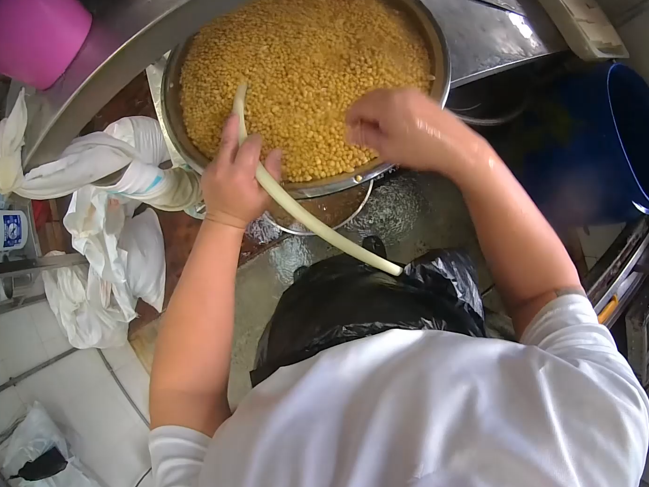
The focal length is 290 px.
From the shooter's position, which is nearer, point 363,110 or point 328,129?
point 363,110

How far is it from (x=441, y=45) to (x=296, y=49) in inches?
9.80

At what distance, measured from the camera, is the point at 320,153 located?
0.407 metres

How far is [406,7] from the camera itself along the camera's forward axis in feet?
1.277

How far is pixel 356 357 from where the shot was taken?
24.9 centimetres

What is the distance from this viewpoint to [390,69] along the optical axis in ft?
1.322

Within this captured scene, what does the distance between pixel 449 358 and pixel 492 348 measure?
4.1 centimetres

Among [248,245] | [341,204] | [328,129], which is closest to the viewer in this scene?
[328,129]

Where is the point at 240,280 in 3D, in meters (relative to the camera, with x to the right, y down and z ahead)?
(-0.433, 0.185, 1.436)

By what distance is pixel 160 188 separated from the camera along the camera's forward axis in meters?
0.396

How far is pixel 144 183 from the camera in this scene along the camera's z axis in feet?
1.168

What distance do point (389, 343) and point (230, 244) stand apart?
0.243m

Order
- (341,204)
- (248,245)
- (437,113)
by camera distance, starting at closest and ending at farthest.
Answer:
(437,113) < (341,204) < (248,245)

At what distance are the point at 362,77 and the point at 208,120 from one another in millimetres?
257

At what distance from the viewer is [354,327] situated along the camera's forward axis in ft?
0.979

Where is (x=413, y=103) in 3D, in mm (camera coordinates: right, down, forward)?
(83, -138, 251)

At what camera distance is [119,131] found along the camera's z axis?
0.974 metres

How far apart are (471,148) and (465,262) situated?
0.402 meters

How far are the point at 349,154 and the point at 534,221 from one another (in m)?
0.266

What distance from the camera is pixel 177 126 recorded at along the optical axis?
16.11 inches

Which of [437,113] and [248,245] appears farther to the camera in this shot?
[248,245]

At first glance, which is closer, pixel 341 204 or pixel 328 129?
pixel 328 129

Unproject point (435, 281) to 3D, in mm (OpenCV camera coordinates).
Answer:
(188, 66, 465)
